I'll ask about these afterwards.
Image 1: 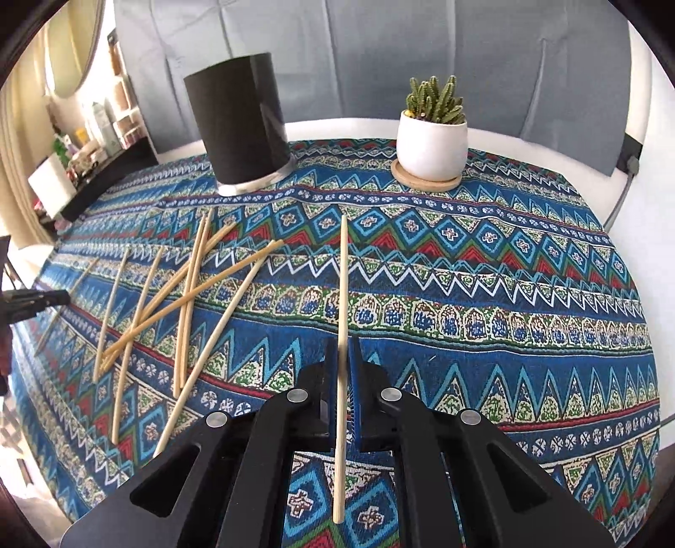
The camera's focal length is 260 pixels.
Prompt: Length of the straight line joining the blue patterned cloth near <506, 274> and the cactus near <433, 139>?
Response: 14.0 cm

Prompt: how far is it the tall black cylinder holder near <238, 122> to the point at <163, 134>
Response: 53.7 cm

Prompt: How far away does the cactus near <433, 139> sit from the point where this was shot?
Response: 20.8 cm

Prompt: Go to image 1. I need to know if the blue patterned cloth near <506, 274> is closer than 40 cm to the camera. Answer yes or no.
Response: yes

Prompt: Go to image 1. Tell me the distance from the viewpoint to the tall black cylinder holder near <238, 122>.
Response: 22.9 cm

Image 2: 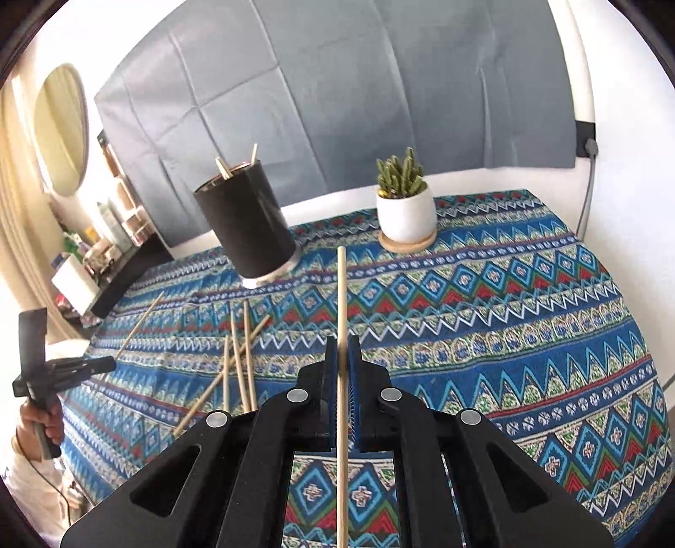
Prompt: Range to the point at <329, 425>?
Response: 7.1 cm

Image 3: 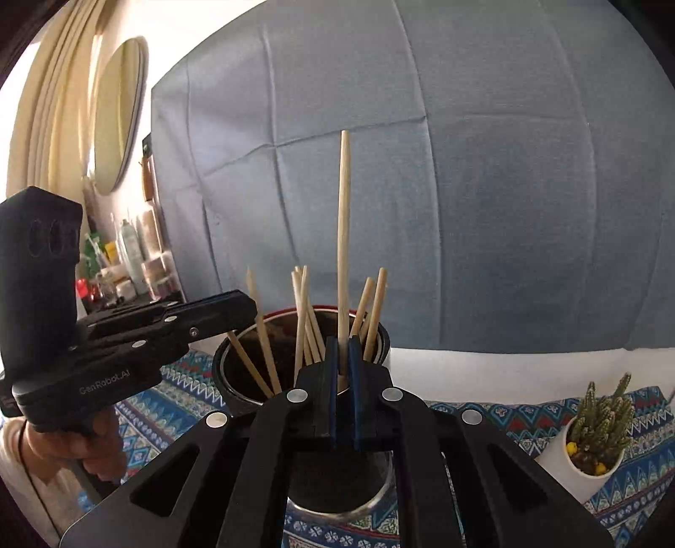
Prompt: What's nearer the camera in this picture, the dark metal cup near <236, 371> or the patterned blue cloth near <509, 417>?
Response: the dark metal cup

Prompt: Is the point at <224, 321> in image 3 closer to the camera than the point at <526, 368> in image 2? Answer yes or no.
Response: yes

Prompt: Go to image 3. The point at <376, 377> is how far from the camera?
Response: 9.3 cm

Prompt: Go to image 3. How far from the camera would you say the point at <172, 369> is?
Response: 38.0 cm

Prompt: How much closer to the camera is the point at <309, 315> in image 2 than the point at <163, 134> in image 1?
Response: 22.1 cm

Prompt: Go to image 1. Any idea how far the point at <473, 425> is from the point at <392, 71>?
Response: 47.6 cm

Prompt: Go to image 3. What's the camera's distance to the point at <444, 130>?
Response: 23.5 cm

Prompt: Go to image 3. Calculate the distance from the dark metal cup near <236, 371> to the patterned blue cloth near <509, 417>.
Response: 28.0 cm

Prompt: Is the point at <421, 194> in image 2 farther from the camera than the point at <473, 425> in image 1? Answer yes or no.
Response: yes

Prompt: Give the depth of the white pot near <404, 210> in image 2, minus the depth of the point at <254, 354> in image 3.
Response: 12.4 cm

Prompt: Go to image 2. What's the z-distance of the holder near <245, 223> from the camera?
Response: 32.7 cm

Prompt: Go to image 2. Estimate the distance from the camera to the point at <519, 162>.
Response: 40.5 cm

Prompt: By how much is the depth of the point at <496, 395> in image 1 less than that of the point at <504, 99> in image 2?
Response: 20.9 cm

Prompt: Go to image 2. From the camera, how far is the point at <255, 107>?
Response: 42.2 cm

